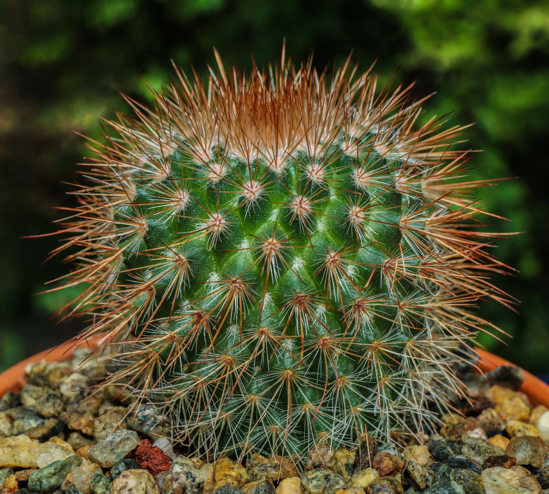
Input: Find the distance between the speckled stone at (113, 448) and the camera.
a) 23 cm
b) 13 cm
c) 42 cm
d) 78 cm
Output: b) 13 cm
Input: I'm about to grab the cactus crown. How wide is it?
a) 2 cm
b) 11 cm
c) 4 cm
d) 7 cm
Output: d) 7 cm
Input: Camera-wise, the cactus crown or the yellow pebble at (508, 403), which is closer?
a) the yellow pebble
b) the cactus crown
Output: b) the cactus crown
